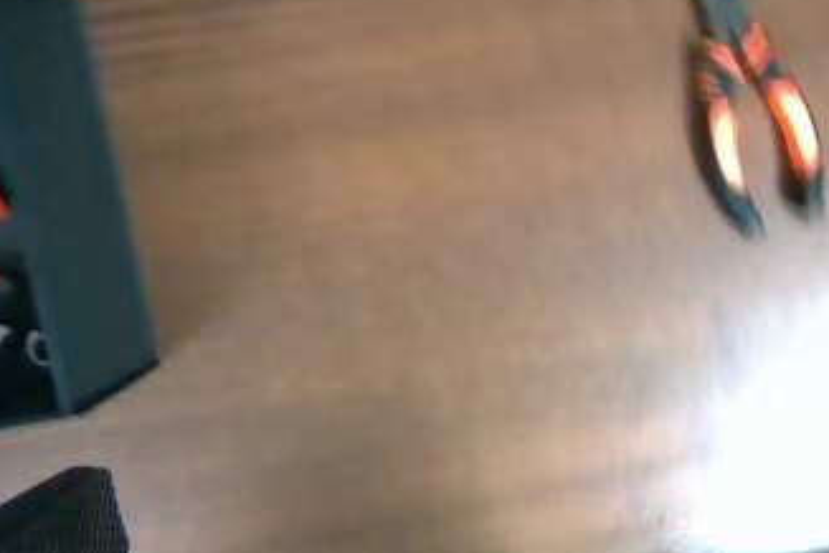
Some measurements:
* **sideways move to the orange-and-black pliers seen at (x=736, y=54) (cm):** right: 10.7
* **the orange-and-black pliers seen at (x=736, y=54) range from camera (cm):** 40.9
